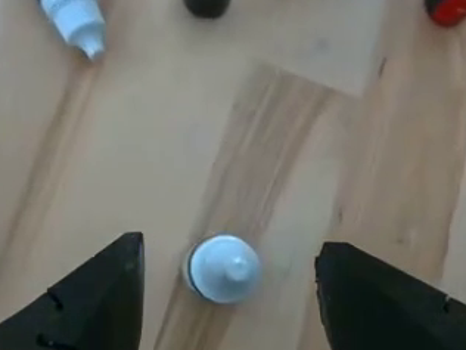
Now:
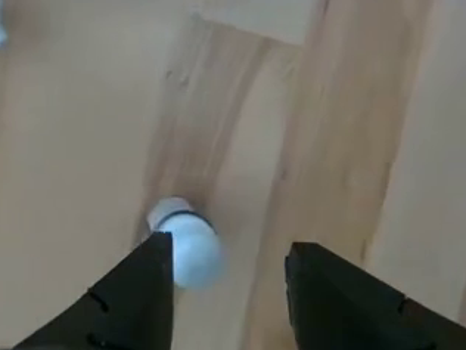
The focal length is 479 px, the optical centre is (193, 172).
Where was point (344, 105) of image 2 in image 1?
[400, 157]
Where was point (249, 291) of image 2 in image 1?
[300, 337]
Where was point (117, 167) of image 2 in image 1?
[179, 183]
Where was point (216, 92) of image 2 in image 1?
[278, 128]
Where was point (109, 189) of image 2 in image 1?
[169, 203]
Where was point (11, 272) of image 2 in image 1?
[58, 271]
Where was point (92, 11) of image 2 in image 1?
[176, 48]
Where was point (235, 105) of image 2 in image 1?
[295, 143]
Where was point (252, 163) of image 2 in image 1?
[310, 199]
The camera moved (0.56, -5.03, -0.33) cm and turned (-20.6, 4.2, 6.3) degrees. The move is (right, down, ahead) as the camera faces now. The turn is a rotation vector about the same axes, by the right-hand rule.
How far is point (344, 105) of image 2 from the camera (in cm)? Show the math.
Match in image 1: (400, 157)
Lens distortion: small
Corrected for the turn = (400, 157) rotated by (20.6, -4.2, -6.3) degrees = (363, -45)
Parallax in y = -45 - 105 = -150 px
Pixels from centre = -45 - 172 = -217 px
Depth = (focal length * move down - pixels from centre * move ahead) / parallax = (479 * (-5.03) - (-217) * (-0.33)) / (-150) = (-2409.37 - 71.61) / (-150) = -2480.98 / (-150) = 16.5 cm
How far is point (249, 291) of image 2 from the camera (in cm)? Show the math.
Match in image 1: (300, 337)
Lens distortion: small
Corrected for the turn = (300, 337) rotated by (20.6, -4.2, -6.3) degrees = (266, 148)
Parallax in y = 148 - 291 = -143 px
Pixels from centre = 148 - 172 = -24 px
Depth = (focal length * move down - pixels from centre * move ahead) / parallax = (479 * (-5.03) - (-24) * (-0.33)) / (-143) = (-2409.37 - 7.92) / (-143) = -2417.29 / (-143) = 16.9 cm
